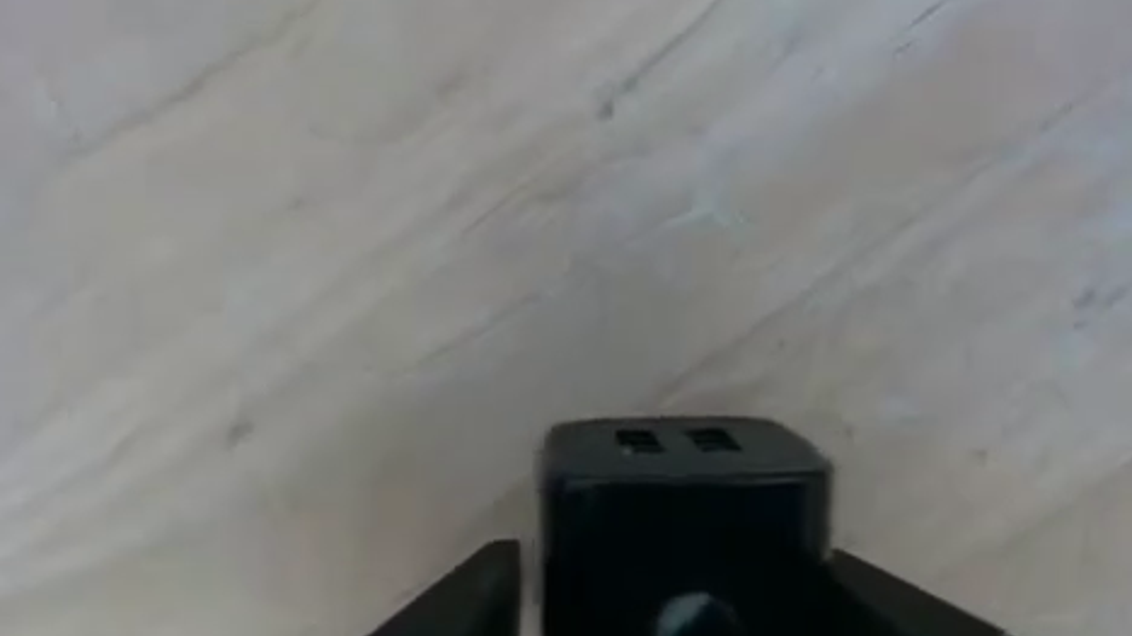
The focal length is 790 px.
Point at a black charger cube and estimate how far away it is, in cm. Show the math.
Position in the image: (680, 496)
Edge pixels: (543, 614), (806, 614)
Size in the image = 806 − 543 = 263 px
Physical size ≈ 2.9 cm
Distance from the camera = focal length × physical size ÷ size in the image = 790 × 2.9 ÷ 263 = 8.7 cm
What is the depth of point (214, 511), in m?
0.12
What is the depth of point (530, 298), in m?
0.11
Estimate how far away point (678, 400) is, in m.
0.12
